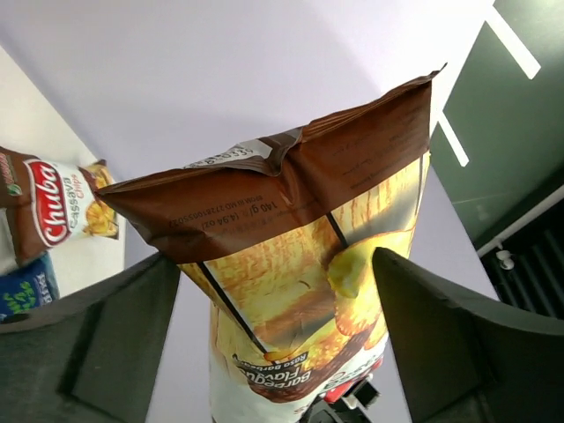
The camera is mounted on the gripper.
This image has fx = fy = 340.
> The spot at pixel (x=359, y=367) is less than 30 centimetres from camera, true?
yes
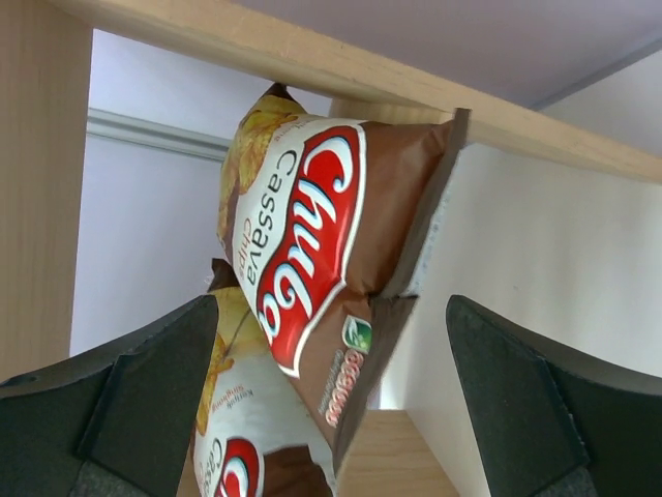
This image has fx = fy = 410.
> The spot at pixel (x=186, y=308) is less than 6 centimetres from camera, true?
no
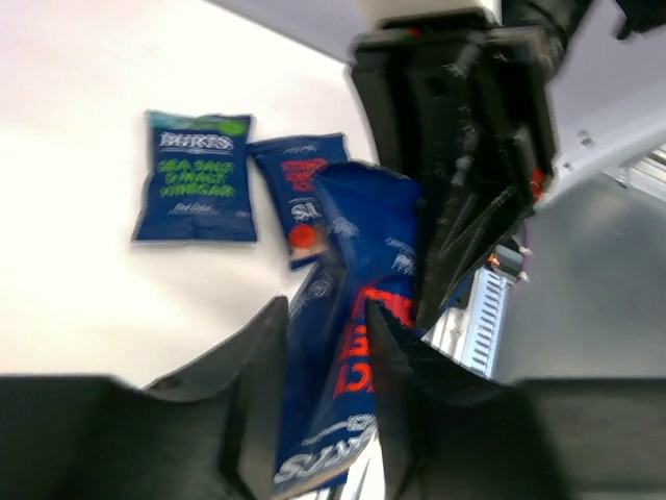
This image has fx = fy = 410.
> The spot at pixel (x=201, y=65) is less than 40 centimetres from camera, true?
no
